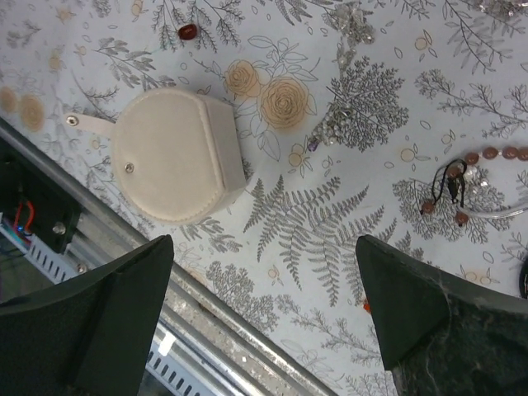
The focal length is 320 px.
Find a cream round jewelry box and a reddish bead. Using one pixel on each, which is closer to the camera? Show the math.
Cream round jewelry box: at (176, 160), depth ≈ 23.0 cm
Reddish bead: at (187, 32), depth ≈ 25.8 cm
Compare the depths: 23.0 < 25.8
Answer: cream round jewelry box
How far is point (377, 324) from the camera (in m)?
0.124
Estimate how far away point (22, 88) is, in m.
0.349
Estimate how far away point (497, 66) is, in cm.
19.7
